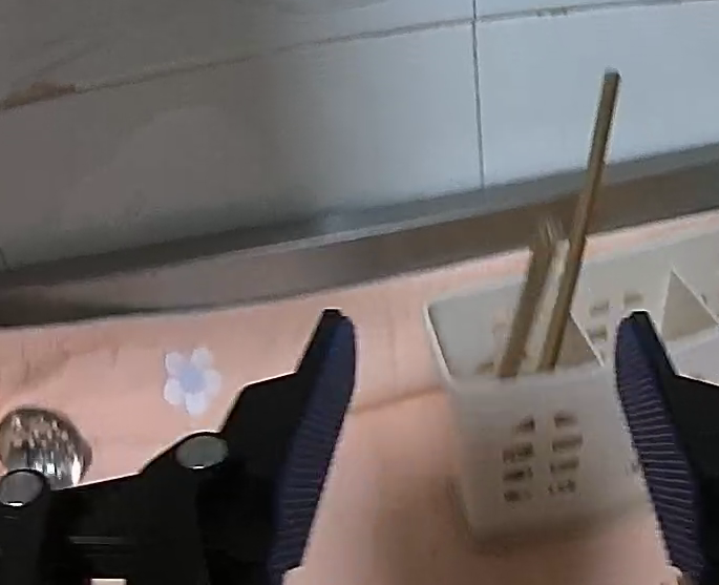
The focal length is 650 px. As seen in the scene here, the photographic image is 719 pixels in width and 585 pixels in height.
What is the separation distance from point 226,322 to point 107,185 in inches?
4.35

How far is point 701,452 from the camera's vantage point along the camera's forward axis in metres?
0.079

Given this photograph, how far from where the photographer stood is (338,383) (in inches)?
4.45

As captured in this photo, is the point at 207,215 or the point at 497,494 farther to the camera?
the point at 207,215

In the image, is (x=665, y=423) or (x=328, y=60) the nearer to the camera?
(x=665, y=423)

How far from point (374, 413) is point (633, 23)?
11.63 inches

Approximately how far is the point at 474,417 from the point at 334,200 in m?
0.188

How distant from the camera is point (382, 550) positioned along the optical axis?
34.2 cm

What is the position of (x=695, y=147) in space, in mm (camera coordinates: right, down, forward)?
(233, -96, 400)

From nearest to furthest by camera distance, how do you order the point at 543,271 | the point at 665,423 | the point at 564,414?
the point at 665,423 < the point at 564,414 < the point at 543,271

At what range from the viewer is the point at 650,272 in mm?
297

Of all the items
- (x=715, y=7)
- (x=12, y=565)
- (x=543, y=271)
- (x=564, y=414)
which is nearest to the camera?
(x=12, y=565)

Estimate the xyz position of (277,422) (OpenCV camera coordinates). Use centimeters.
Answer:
(-1.2, 1.9, 9.4)

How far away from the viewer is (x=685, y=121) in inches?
15.25

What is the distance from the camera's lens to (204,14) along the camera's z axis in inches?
12.42

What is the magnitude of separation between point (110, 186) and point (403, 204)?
183 millimetres

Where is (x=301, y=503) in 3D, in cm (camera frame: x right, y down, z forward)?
(-0.9, 3.0, 8.9)

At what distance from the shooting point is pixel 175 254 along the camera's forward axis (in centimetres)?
38.7

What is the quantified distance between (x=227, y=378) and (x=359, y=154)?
166 millimetres

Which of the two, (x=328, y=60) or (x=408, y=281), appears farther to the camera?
(x=408, y=281)

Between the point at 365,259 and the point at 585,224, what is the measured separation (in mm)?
151

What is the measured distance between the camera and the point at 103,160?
36.2cm

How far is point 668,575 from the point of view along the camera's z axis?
29.3 centimetres
